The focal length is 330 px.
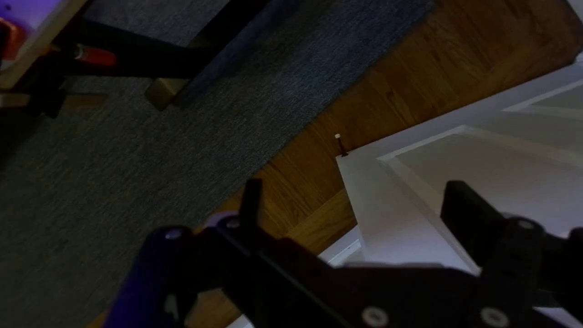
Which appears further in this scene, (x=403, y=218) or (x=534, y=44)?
(x=534, y=44)

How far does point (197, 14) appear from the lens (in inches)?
47.88

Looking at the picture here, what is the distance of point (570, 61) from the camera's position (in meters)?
1.192

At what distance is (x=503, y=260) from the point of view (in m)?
0.090

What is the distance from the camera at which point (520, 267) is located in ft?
0.287

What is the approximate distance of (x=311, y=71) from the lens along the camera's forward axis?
1238 mm

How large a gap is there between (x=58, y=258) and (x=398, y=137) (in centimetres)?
151.7

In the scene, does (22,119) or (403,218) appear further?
(22,119)

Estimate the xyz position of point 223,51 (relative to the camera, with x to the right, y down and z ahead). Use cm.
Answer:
(-25.7, -41.5, 122.7)

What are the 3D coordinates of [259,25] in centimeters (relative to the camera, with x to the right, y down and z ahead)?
(-12.3, -50.3, 120.5)

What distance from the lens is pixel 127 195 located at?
137.6 centimetres

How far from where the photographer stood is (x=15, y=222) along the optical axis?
1435 millimetres

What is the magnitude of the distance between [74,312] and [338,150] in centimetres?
139.5

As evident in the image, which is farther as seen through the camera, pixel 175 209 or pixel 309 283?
pixel 175 209

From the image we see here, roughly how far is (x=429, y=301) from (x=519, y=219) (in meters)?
0.063

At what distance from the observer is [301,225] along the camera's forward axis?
1366 mm

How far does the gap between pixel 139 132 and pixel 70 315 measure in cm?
93.7
